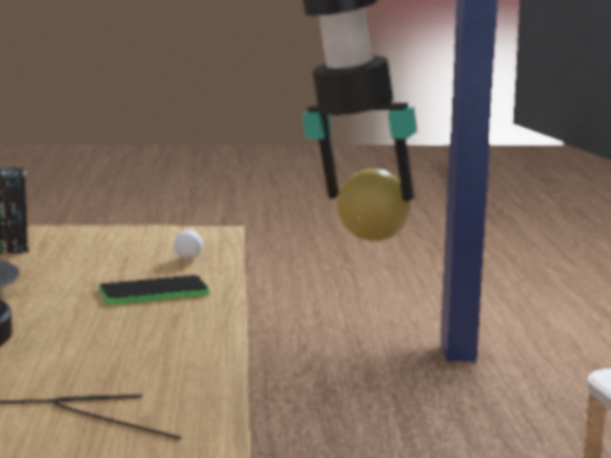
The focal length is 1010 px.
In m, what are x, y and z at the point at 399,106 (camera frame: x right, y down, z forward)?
(0.095, -0.127, 1.067)

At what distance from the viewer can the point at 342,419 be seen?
261.5cm

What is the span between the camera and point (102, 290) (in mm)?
1330

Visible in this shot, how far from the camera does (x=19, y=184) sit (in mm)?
1465

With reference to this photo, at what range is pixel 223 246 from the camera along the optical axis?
1.559 m

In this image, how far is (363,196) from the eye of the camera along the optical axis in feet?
3.629

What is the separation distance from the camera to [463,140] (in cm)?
280.7

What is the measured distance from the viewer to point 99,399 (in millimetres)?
1040

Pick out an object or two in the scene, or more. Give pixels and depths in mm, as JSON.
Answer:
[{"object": "box", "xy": [9, 217], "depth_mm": 1474}, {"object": "phone", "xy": [154, 290], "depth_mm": 1337}]

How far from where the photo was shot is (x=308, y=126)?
112.4 cm

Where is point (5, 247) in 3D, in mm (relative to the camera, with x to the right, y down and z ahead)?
(-450, 30, 1486)
